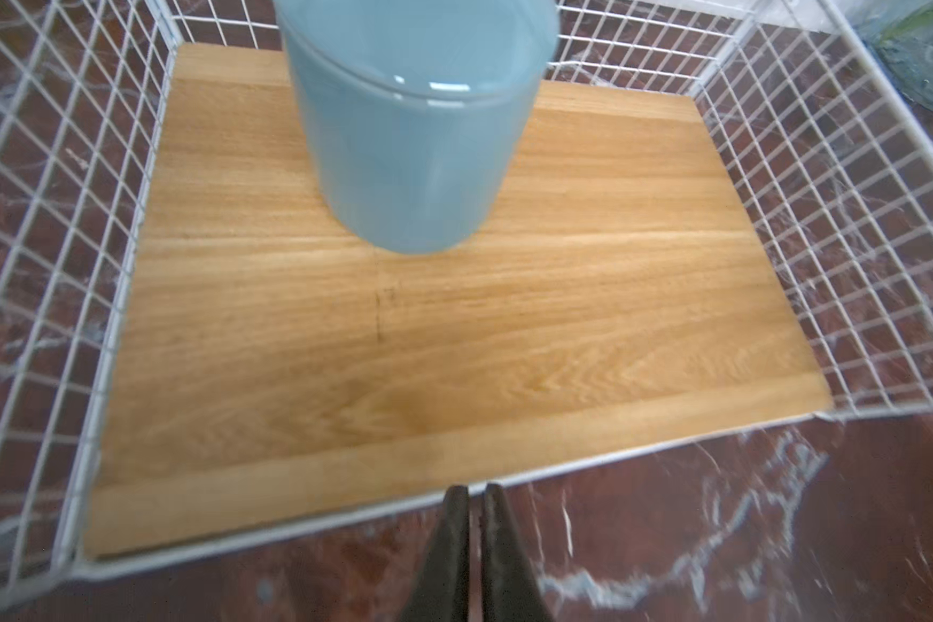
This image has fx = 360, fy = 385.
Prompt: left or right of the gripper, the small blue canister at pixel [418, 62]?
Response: Left.

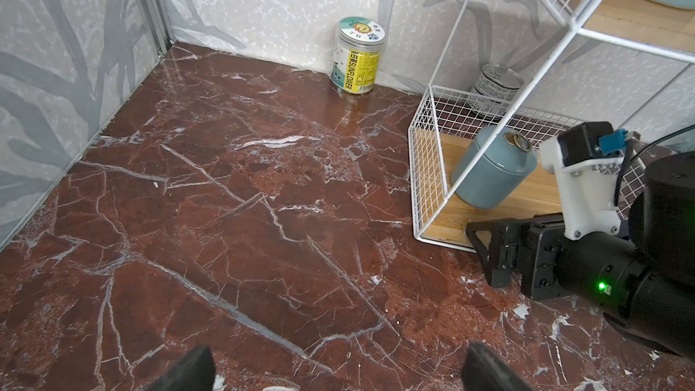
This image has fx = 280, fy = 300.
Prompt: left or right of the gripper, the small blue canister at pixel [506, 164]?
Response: Right.

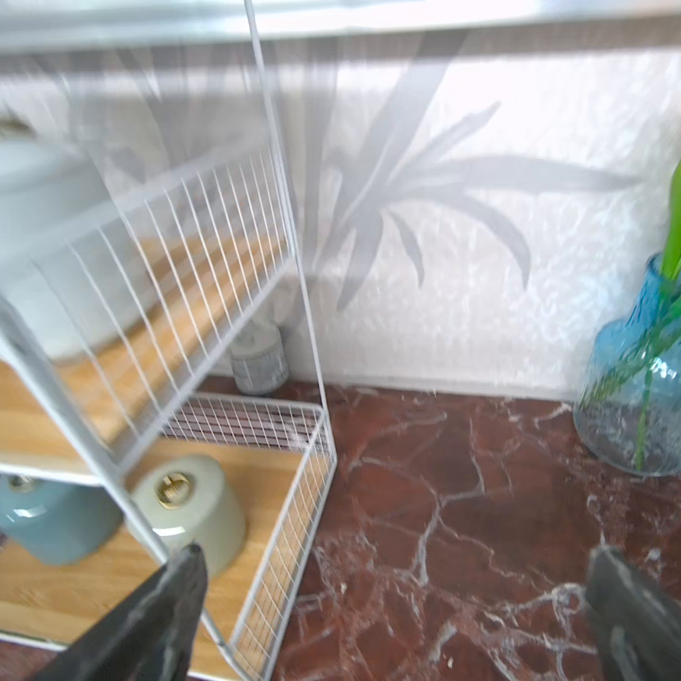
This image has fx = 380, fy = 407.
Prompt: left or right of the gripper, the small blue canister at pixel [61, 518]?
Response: Left.

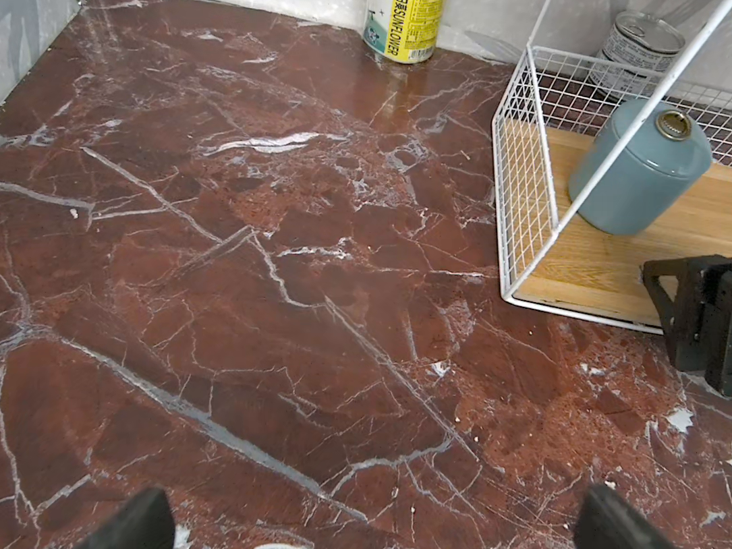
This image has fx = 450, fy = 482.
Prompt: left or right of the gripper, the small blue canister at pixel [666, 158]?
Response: Right.

